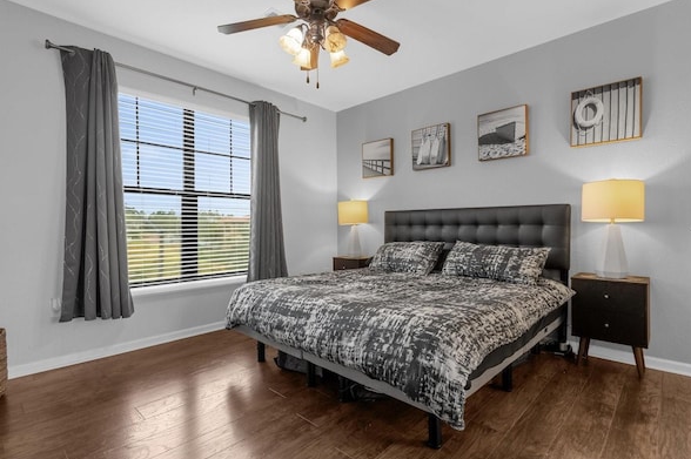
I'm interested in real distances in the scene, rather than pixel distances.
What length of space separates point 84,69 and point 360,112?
2.94 m

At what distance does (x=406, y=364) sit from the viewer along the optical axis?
63.0 inches

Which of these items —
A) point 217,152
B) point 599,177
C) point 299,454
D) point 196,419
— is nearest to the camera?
point 299,454

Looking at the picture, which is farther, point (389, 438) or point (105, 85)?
point (105, 85)

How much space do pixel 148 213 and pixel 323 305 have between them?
2205 millimetres

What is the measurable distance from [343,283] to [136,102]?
2526mm

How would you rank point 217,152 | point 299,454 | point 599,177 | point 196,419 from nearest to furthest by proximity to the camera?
point 299,454 → point 196,419 → point 599,177 → point 217,152

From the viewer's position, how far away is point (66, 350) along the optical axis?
289 cm

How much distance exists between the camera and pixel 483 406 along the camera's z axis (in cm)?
205

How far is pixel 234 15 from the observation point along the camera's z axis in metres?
2.75

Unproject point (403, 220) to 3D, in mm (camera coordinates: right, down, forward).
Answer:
(689, -111, 4123)

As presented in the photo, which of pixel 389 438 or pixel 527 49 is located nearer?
pixel 389 438

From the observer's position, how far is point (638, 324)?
92.3 inches

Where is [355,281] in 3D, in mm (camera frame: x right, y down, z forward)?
(87, 429, 2931)

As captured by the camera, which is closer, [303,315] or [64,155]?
[303,315]

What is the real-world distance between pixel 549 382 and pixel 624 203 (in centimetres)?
133

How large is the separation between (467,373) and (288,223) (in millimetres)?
3288

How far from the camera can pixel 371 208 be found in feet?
15.1

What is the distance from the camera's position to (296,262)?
181 inches

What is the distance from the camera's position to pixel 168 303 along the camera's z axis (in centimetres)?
347

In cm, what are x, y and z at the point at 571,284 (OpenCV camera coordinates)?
(175, 43, 266)

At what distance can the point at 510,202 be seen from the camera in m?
3.33

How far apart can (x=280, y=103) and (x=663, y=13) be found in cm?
365
